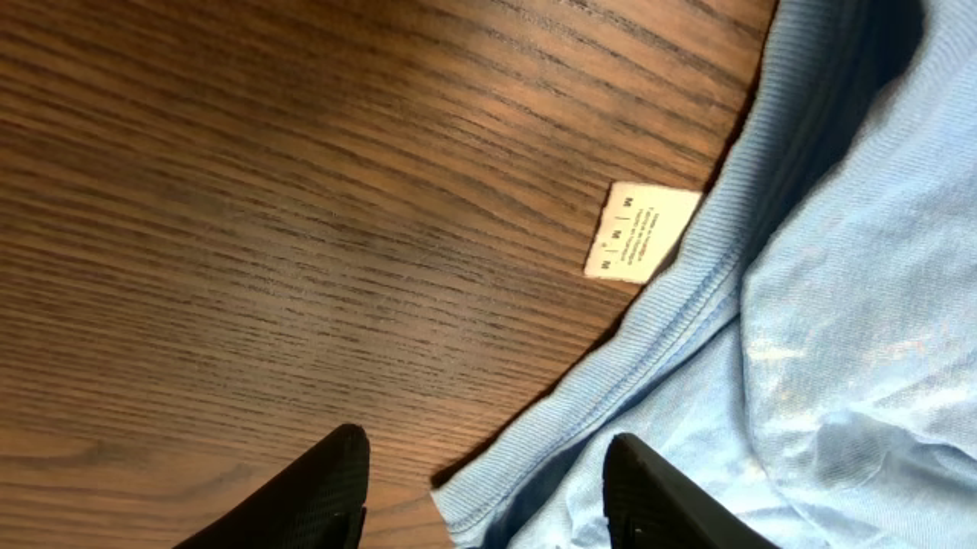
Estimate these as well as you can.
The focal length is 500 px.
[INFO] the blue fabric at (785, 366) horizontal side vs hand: right
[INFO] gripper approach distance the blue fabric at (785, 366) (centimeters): 5.4
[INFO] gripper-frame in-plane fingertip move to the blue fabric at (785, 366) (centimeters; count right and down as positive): 9.2, 2.0
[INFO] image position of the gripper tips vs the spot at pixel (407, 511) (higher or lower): higher
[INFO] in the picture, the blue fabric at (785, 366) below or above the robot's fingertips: above
